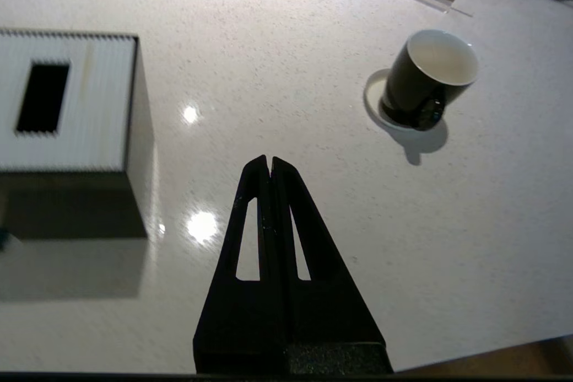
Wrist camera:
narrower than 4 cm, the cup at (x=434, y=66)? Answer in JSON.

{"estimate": false}

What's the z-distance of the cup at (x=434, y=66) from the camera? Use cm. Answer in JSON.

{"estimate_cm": 41.9}

